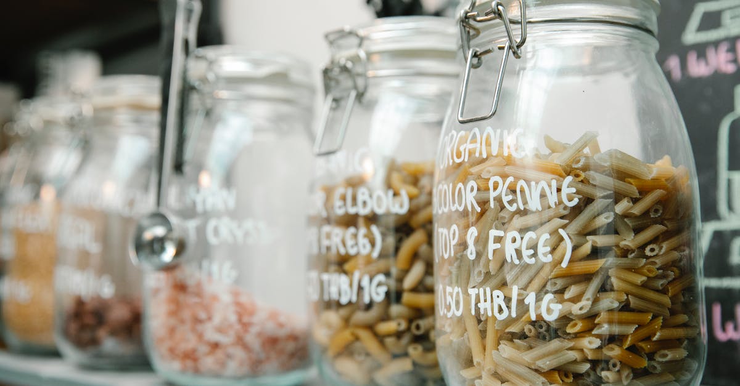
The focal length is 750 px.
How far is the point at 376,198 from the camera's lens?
536 millimetres

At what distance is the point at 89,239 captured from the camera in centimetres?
78

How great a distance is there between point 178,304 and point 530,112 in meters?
0.37

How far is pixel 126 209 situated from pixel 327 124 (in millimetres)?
280

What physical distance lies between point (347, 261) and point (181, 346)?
18cm

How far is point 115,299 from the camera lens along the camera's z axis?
29.9 inches

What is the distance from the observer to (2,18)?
128 centimetres

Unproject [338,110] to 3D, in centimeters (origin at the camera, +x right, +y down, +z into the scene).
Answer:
(-3, -7, 62)

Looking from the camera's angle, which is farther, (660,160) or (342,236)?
(342,236)

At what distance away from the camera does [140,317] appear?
0.76 metres

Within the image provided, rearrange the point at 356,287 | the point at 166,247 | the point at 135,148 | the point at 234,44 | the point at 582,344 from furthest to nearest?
the point at 234,44 > the point at 135,148 > the point at 166,247 > the point at 356,287 > the point at 582,344

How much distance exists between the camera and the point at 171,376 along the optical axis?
2.09ft

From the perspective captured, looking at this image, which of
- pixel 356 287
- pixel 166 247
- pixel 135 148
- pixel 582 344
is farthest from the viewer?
pixel 135 148

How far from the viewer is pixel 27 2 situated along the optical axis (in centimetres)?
118

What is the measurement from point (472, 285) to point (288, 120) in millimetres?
339

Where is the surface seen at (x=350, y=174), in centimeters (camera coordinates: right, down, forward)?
(-1, -1, 56)

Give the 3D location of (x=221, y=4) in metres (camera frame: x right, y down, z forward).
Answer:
(-0.20, -0.26, 1.03)

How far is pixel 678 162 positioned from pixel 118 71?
1059 millimetres

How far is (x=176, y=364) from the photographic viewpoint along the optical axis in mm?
629

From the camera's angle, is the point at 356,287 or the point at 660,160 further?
the point at 356,287

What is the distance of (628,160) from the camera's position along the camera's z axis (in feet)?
1.26

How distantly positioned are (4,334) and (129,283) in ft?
0.96

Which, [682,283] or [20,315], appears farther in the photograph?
[20,315]
